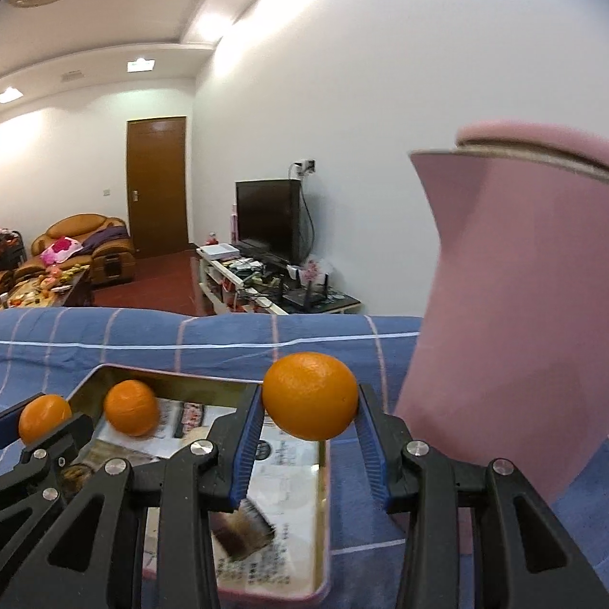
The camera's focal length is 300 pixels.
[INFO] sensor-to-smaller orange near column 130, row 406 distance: 19 centimeters
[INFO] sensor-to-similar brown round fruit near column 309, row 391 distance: 10 centimeters
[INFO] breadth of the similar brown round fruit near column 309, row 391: 4 centimeters
